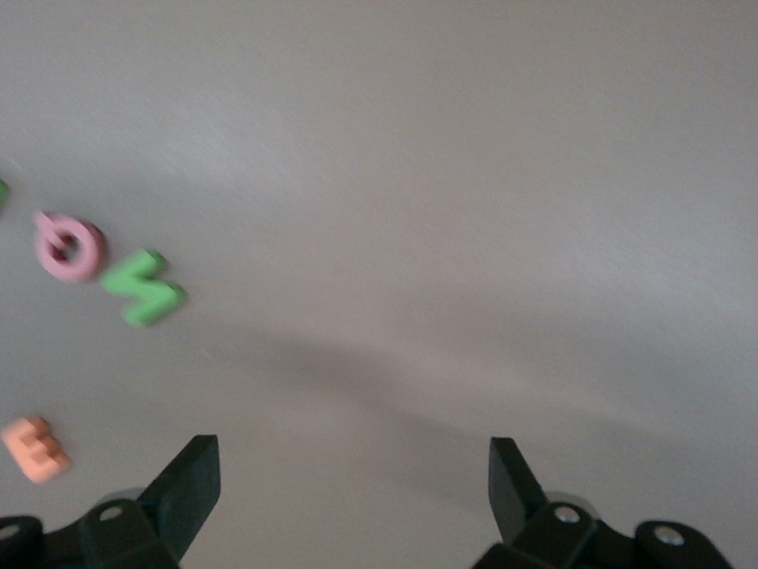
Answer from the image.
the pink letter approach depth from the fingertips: 9.1 cm.
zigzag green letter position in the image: column 143, row 288
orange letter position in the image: column 36, row 448
